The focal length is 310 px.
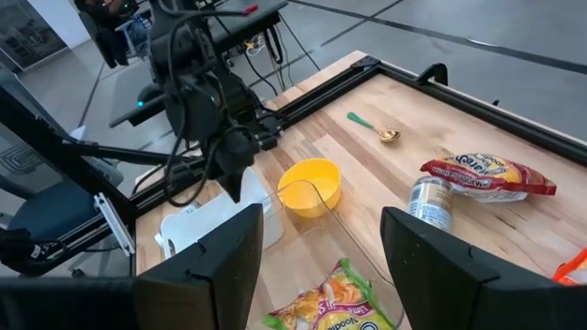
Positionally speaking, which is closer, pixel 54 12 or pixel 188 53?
pixel 188 53

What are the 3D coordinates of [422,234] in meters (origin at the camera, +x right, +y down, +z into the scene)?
(0.034, 0.018, 0.080)

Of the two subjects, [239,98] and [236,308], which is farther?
[239,98]

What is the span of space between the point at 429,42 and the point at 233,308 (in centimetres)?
284.9

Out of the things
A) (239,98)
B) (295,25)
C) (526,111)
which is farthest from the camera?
(295,25)

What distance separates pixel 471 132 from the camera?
0.556 meters

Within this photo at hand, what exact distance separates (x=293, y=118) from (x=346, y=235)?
0.377 m

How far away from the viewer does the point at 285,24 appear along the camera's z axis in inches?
158.64

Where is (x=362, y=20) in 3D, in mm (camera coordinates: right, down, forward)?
(740, -1563, 3266)

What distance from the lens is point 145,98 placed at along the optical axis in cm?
112.3

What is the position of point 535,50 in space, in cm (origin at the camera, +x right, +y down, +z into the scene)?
(158.4, -75.2, 196.3)

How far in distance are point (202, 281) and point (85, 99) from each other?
15.851 ft

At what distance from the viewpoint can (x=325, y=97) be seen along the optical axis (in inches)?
31.19

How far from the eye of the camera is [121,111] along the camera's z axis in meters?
1.148

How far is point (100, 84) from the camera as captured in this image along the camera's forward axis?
182.28 inches

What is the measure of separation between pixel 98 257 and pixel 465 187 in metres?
2.199

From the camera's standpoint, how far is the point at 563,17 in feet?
6.881

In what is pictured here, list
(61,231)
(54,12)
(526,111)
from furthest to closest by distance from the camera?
(54,12) > (526,111) > (61,231)

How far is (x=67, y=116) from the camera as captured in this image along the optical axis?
378.3 centimetres

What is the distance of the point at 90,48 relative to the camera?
5435 mm

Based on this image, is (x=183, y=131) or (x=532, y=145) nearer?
(x=183, y=131)

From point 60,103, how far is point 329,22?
382.5 centimetres

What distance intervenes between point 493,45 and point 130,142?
324.1 centimetres
